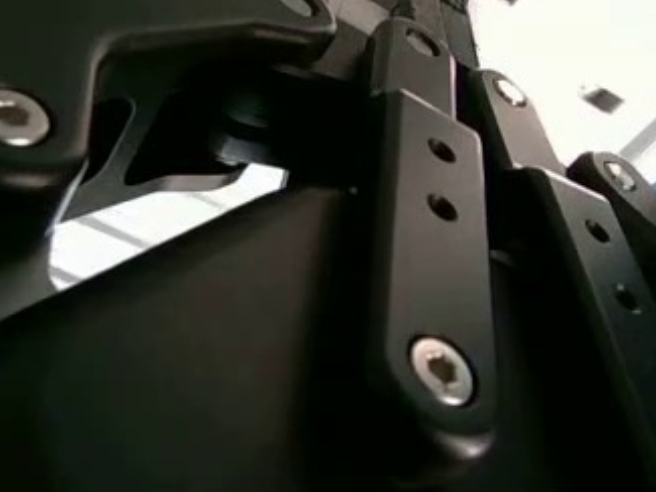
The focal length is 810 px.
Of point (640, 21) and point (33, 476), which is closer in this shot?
point (33, 476)

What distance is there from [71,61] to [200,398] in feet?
0.132

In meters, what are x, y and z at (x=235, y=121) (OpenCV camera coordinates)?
(-0.014, -0.019, 0.118)

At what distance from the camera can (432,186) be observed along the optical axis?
3.72 inches

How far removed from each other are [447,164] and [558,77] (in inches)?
7.34

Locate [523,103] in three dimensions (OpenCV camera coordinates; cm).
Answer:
(3.3, -2.4, 13.4)

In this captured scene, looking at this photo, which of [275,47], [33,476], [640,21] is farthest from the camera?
[640,21]

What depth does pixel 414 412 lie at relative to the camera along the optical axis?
0.227 feet

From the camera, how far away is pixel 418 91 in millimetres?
115

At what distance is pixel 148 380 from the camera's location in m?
0.069

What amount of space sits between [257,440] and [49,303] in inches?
0.86

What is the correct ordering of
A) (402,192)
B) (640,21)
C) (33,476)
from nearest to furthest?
(33,476), (402,192), (640,21)

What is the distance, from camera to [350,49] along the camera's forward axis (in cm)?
12.5

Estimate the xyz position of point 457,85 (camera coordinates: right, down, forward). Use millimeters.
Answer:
(22, -27, 133)

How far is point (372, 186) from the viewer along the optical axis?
0.094 m

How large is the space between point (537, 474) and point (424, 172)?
1.42 inches

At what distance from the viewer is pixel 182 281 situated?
7.8 centimetres

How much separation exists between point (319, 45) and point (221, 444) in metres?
0.066

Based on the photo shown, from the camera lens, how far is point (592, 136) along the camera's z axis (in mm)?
285

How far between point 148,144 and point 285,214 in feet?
0.107

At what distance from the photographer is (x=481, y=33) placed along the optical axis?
0.256 meters

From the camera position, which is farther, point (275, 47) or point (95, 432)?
point (275, 47)

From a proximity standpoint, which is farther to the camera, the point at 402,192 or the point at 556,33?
the point at 556,33
